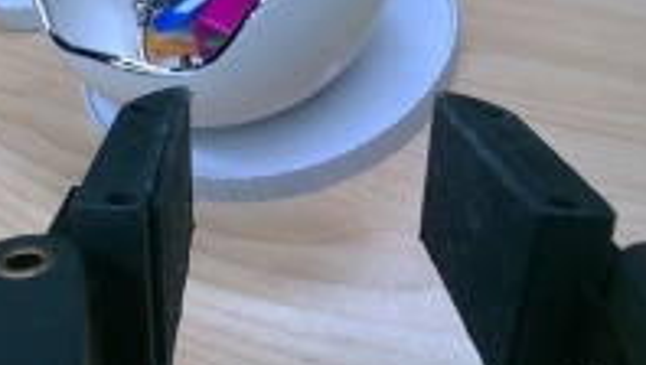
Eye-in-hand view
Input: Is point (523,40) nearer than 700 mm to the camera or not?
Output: Yep
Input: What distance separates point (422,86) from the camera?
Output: Point (422,86) sits about 27.7 cm away.
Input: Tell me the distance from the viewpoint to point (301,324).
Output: It's roughly 24.1 cm from the lens.
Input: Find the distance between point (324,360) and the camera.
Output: Roughly 23.4 cm from the viewpoint.
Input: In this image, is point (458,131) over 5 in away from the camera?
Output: Nope
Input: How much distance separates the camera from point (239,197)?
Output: 27.1 cm, roughly.
